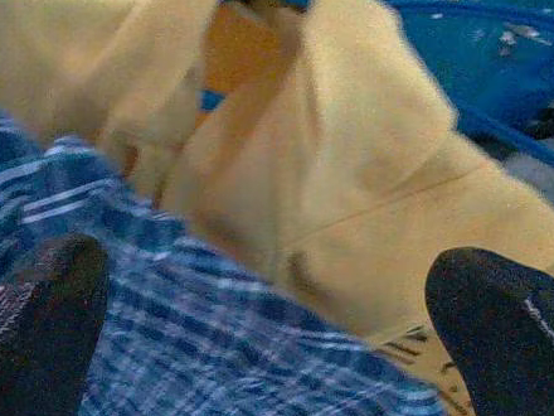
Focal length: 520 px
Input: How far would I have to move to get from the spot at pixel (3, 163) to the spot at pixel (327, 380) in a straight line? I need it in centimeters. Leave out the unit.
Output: 13.4
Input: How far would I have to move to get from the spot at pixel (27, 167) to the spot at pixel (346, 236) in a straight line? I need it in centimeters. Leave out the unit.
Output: 12.1
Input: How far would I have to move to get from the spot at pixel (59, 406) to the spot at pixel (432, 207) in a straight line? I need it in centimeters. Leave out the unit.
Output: 16.1
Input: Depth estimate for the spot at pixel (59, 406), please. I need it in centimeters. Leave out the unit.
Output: 7.5
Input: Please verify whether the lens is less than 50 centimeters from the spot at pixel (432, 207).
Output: Yes
